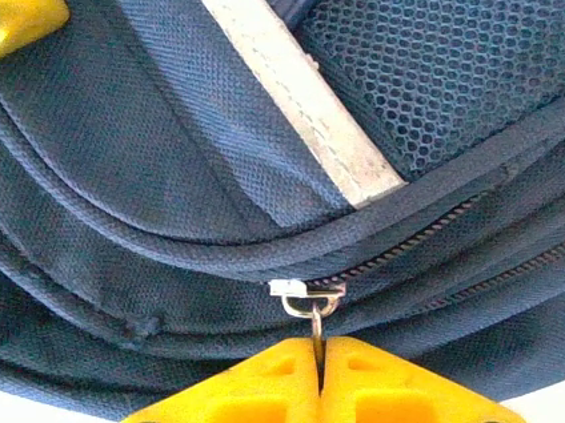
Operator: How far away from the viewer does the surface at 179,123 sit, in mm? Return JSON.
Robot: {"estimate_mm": 100}
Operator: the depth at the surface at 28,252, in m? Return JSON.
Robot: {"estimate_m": 0.112}
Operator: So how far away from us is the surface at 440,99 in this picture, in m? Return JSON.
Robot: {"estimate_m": 0.087}
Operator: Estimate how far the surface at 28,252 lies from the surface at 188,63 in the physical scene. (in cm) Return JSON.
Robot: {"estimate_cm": 5.3}
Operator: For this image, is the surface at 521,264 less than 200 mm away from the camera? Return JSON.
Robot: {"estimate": true}
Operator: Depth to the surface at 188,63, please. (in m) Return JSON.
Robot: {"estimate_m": 0.097}
